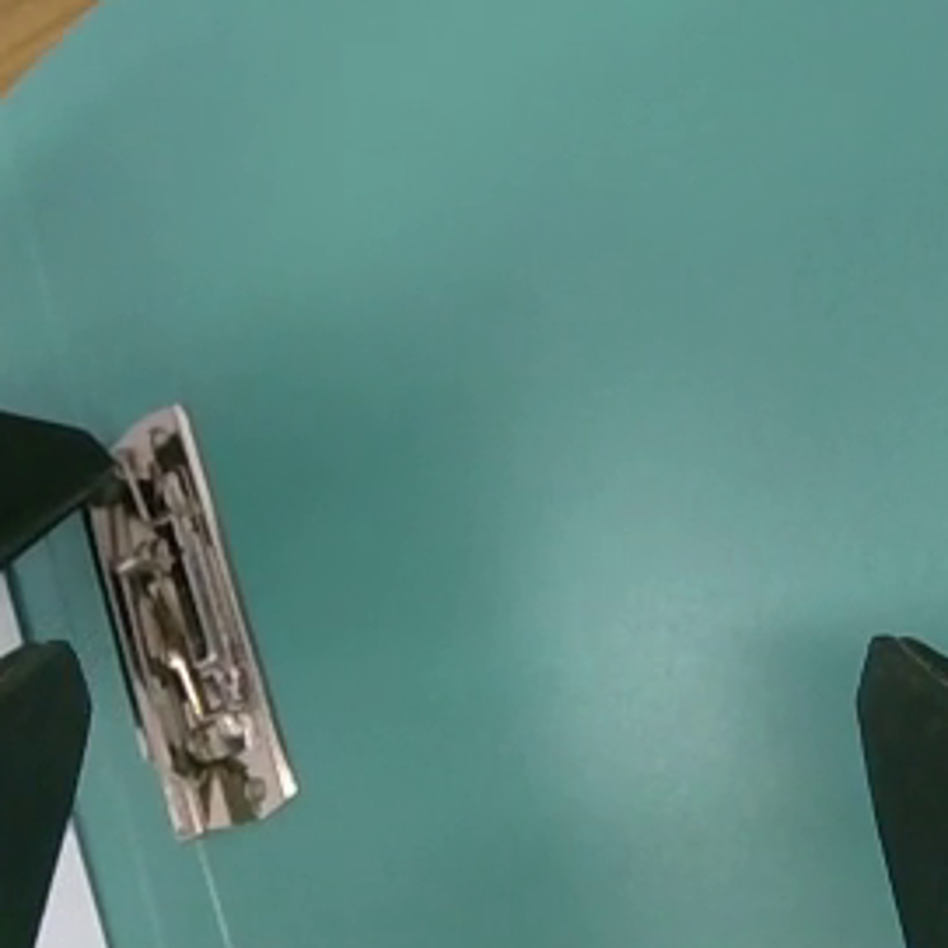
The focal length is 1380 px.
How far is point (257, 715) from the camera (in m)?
0.313
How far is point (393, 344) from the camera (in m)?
0.301
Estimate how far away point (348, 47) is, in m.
0.311
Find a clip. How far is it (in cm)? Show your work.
Location: (190, 638)
Edges: (124, 435), (238, 824)
Span in pixels = √((238 − 124)² + (824 − 435)²) = 405 px
Actual span ≈ 9.8 cm
Depth = focal length × actual span ÷ span in pixels = 1380 × 9.8 ÷ 405 = 33.4 cm
